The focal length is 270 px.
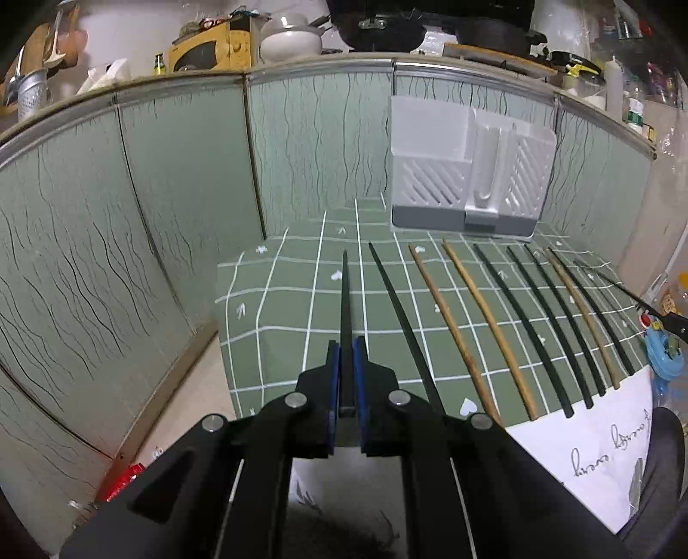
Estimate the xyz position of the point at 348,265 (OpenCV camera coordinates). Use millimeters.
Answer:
(5, -22, 293)

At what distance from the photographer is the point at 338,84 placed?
0.560m

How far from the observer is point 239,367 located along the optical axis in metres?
0.227

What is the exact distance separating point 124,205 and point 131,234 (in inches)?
2.61

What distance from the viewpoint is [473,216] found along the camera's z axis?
32.3 centimetres

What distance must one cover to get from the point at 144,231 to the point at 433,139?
58.0 centimetres

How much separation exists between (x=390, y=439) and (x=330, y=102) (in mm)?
761

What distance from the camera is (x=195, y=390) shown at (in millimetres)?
637

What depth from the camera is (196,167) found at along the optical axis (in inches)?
21.95

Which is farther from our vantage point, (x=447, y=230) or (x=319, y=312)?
(x=447, y=230)

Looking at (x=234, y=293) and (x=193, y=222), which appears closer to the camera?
(x=234, y=293)

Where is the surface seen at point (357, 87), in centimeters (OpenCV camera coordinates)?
(3.5, -51.9, 55.5)

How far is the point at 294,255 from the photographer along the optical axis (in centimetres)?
30.3

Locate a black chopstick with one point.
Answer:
(344, 297)

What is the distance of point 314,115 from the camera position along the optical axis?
632mm

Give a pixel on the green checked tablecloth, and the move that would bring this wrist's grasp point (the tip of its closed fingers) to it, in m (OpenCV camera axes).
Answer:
(293,310), offset (-0.046, -0.012, 0.108)

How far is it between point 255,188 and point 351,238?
651mm

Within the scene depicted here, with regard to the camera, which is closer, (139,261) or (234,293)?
(234,293)

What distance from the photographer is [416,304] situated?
24.5 centimetres
